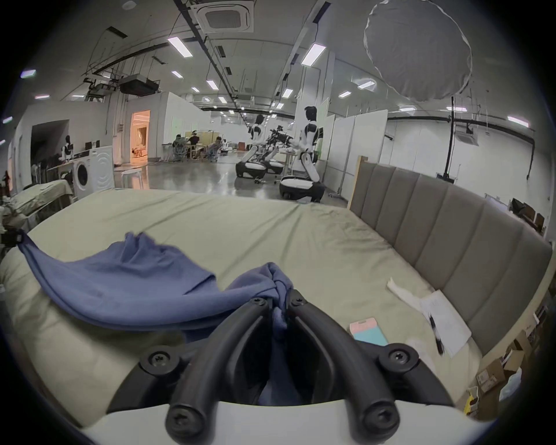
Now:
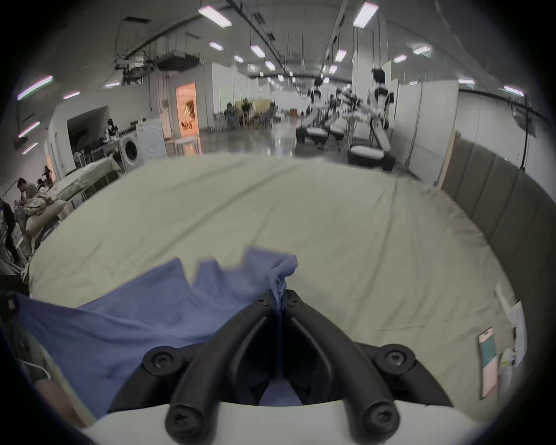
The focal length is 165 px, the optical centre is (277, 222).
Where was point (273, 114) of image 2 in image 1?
[219, 148]
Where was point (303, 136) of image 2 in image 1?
[241, 170]
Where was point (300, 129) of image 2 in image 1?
[239, 164]
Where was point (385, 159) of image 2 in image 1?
[314, 188]
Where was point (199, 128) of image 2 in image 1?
[148, 157]
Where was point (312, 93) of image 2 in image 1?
[252, 130]
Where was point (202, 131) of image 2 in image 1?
[151, 160]
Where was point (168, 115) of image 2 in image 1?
[120, 140]
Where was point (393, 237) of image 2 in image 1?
[257, 251]
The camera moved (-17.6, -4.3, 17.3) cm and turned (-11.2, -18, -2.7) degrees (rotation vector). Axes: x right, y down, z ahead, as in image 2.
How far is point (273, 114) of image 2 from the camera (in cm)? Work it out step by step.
Same point in image 1: (219, 148)
Lens distortion: too large to triangulate
Depth ≈ 579.0 cm
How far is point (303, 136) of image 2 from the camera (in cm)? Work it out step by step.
Same point in image 1: (241, 170)
Lens distortion: too large to triangulate
Depth ≈ 327.6 cm
